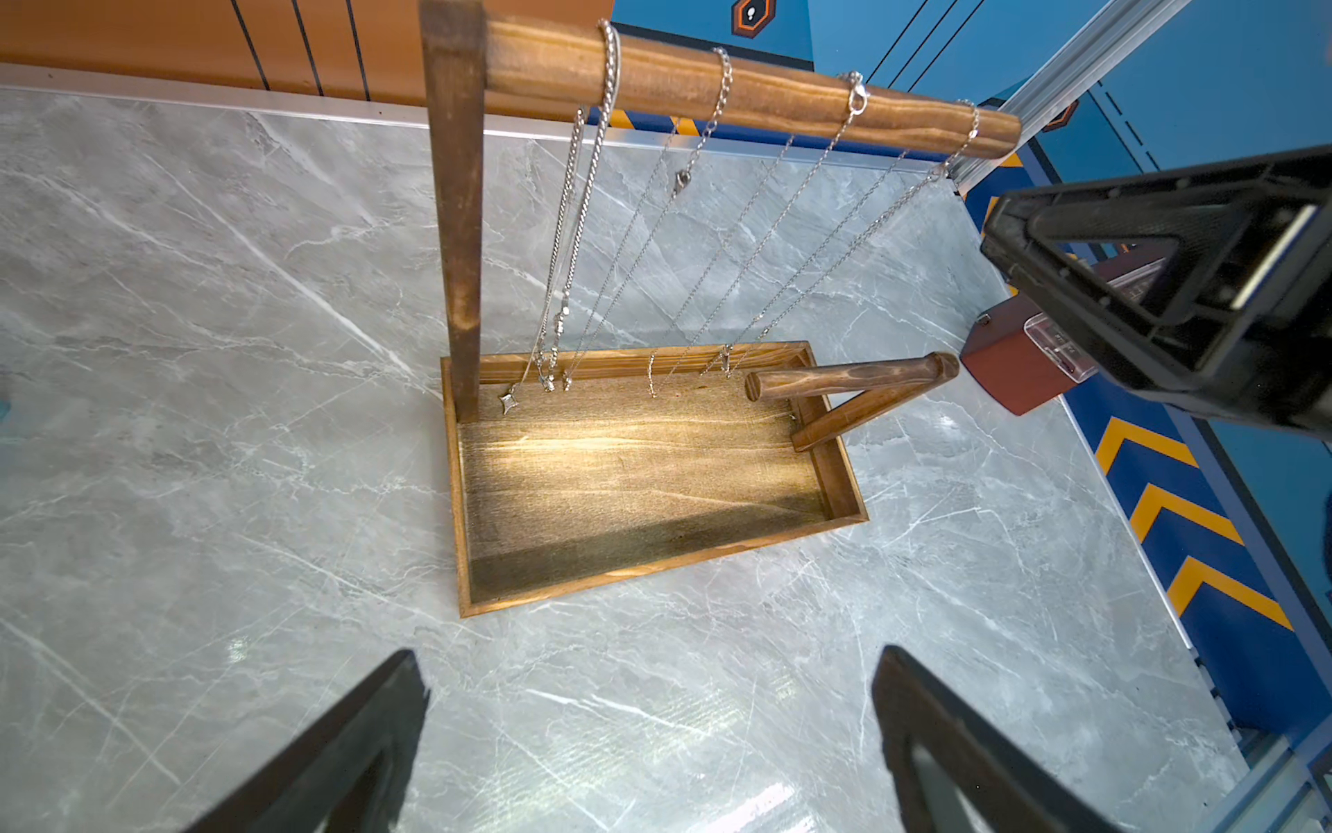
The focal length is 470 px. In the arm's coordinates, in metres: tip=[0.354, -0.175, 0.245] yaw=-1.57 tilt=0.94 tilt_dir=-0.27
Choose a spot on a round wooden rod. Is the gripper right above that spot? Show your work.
Round wooden rod: pixel (543, 59)
Where the gripper would land: (526, 647)
Gap right in the picture: about -0.037 m, ignoring height (the point only appears right of the landing spot because of the viewpoint)
Gap up in the picture: about 0.135 m
Picture right, in the arm's axes = (cos(yaw), sin(yaw)) = (cos(-1.57), sin(-1.57)) = (0.001, -1.000)
Picture up, in the arm's axes = (-sin(yaw), cos(yaw)) = (1.000, 0.001)
Move = gap right * picture right + gap up * picture up = -0.037 * (0.001, -1.000) + 0.135 * (1.000, 0.001) = (0.135, 0.037) m
Goal = tip + move = (0.354, -0.175) + (0.135, 0.037) = (0.489, -0.138) m
Length of the move = sqrt(0.135^2 + 0.037^2) = 0.140 m
Lined up (within 0.02 m)? 0.140 >= 0.02, so no
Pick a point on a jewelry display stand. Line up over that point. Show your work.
Jewelry display stand: pixel (608, 484)
Where the gripper would land: (526, 647)
Gap right in the picture: about 0.048 m
Gap up in the picture: about 0.101 m
Picture right, in the arm's axes = (cos(yaw), sin(yaw)) = (cos(-1.57), sin(-1.57)) = (0.001, -1.000)
Picture up, in the arm's axes = (-sin(yaw), cos(yaw)) = (1.000, 0.001)
Move = gap right * picture right + gap up * picture up = 0.048 * (0.001, -1.000) + 0.101 * (1.000, 0.001) = (0.101, -0.048) m
Goal = tip + move = (0.354, -0.175) + (0.101, -0.048) = (0.455, -0.223) m
Length of the move = sqrt(0.101^2 + (-0.048)^2) = 0.112 m
Already lined up (within 0.02 m)? 0.112 >= 0.02, so no
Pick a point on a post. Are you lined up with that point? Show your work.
Post: pixel (460, 27)
Where the gripper would land: (526, 647)
Gap right in the picture: about -0.056 m
Gap up in the picture: about 0.130 m
Picture right, in the arm's axes = (cos(yaw), sin(yaw)) = (cos(-1.57), sin(-1.57)) = (0.001, -1.000)
Picture up, in the arm's axes = (-sin(yaw), cos(yaw)) = (1.000, 0.001)
Move = gap right * picture right + gap up * picture up = -0.056 * (0.001, -1.000) + 0.130 * (1.000, 0.001) = (0.130, 0.056) m
Goal = tip + move = (0.354, -0.175) + (0.130, 0.056) = (0.484, -0.119) m
Length of the move = sqrt(0.130^2 + 0.056^2) = 0.142 m
Lined up (within 0.02 m)? 0.142 >= 0.02, so no
